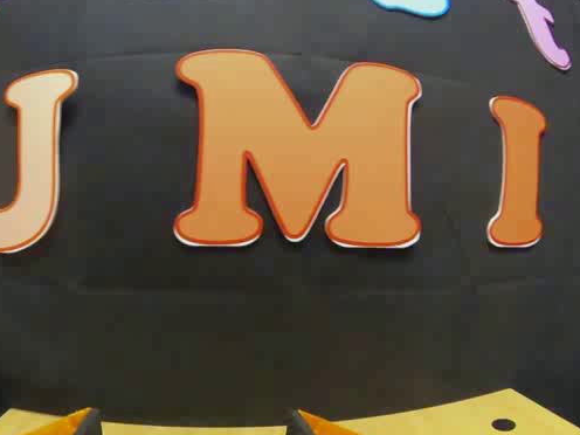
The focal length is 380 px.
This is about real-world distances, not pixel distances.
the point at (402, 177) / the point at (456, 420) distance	55.3 centimetres
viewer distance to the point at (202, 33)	48.8 centimetres
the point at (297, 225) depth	52.3 centimetres
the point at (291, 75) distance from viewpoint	51.4 centimetres
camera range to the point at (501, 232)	59.1 centimetres
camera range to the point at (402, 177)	54.9 centimetres
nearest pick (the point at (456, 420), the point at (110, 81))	The point at (110, 81)
